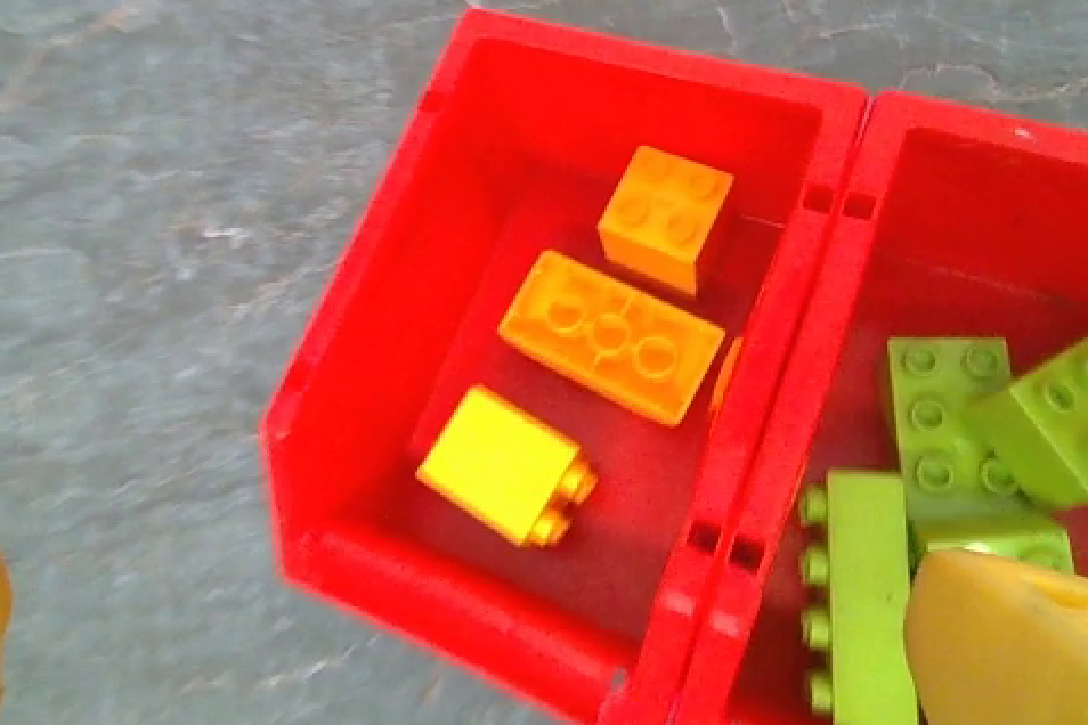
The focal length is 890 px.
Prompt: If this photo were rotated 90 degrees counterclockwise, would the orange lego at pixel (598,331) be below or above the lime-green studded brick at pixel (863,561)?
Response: below

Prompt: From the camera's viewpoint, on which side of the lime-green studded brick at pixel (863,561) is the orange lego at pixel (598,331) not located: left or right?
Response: right

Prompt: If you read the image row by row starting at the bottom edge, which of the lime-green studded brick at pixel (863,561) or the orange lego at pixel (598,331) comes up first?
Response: the lime-green studded brick

